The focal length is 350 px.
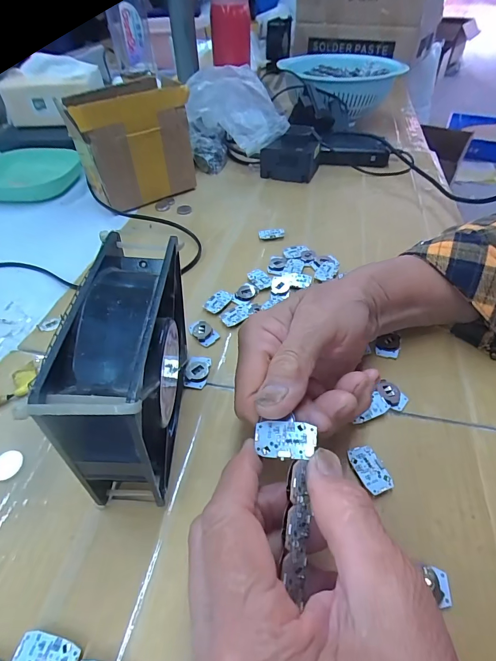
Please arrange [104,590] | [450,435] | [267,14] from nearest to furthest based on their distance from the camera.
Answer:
[104,590] → [450,435] → [267,14]

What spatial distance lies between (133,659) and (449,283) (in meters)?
0.297

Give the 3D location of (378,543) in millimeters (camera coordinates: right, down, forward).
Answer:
(46, 75, 123)

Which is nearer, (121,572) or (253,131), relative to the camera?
(121,572)

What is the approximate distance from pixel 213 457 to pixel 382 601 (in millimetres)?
142

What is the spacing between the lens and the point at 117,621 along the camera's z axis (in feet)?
0.585

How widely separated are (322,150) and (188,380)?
445 mm

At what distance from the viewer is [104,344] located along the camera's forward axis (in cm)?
15.4

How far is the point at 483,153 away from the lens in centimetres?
215.6

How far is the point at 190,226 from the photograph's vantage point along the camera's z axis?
0.425 m

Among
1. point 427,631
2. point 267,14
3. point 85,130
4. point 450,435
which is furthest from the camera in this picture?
point 267,14

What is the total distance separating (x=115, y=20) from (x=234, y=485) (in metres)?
0.683

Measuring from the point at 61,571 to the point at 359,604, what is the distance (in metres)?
0.167

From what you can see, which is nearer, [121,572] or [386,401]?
[121,572]

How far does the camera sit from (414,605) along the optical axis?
0.109m

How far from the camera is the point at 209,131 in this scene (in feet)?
1.829

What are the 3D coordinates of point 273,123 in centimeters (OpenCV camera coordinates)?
(3.5, -28.8, 48.5)

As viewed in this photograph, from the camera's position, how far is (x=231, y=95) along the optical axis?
50.4cm

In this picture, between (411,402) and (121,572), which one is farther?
(411,402)

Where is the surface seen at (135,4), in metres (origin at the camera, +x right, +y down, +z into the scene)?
(-0.162, -0.469, 0.503)

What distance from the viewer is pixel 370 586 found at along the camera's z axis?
11.4 cm

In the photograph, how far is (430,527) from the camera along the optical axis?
0.658 feet
